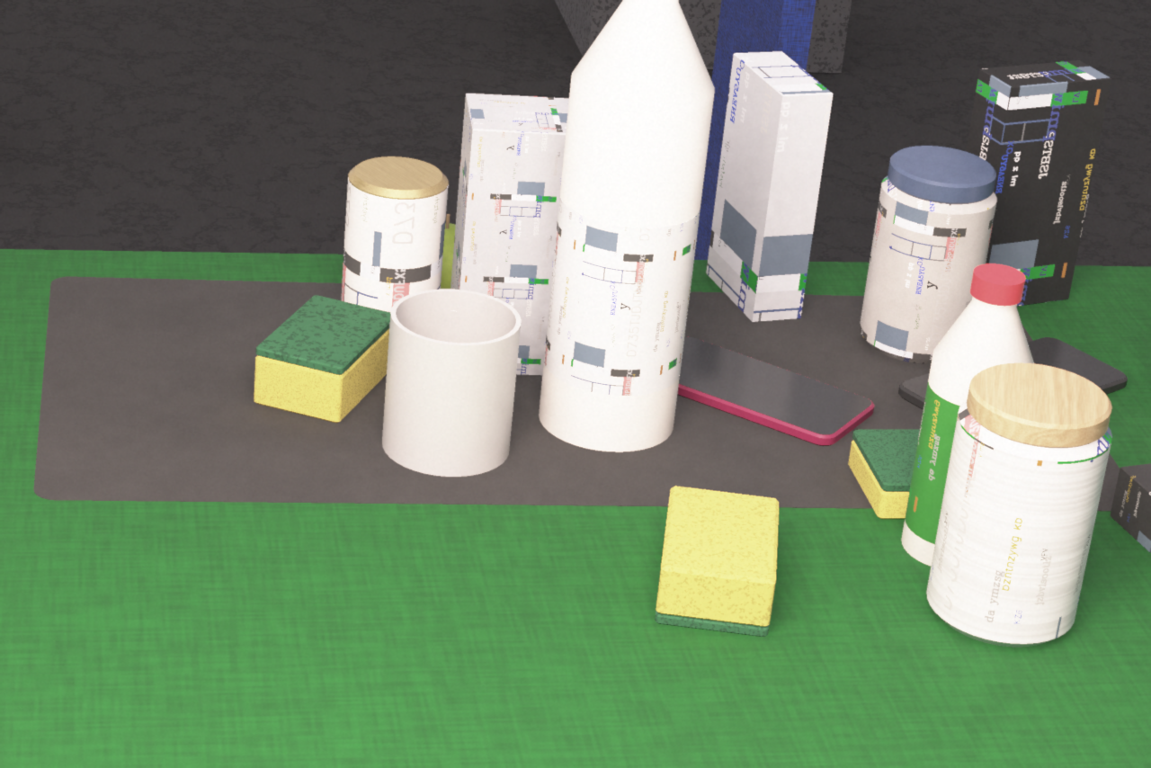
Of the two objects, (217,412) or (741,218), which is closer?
(217,412)

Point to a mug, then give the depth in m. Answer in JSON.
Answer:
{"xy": [450, 382], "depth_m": 1.582}

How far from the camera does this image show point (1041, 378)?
1479 millimetres

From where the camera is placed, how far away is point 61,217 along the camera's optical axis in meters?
3.676

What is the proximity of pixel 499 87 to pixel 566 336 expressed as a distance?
2.714 m

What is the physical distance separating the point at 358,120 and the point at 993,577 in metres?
2.760

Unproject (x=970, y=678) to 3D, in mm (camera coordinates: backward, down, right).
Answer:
(-1458, 164, 220)

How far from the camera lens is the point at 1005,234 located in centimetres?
188.7

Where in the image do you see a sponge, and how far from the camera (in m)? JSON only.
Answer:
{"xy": [718, 561], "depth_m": 1.474}

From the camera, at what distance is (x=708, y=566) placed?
1468mm

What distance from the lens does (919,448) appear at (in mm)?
1556

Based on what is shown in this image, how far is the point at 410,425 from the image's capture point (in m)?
1.603

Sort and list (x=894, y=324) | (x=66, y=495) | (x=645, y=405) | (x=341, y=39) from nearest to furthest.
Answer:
(x=66, y=495) → (x=645, y=405) → (x=894, y=324) → (x=341, y=39)

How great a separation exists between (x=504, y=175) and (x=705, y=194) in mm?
1667

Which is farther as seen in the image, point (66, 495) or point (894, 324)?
point (894, 324)

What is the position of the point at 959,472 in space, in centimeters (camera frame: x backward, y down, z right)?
(-146.8, 5.0, 21.5)

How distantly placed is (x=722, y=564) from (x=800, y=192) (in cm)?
42.7

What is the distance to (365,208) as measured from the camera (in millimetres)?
1704

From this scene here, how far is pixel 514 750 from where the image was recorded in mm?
1354
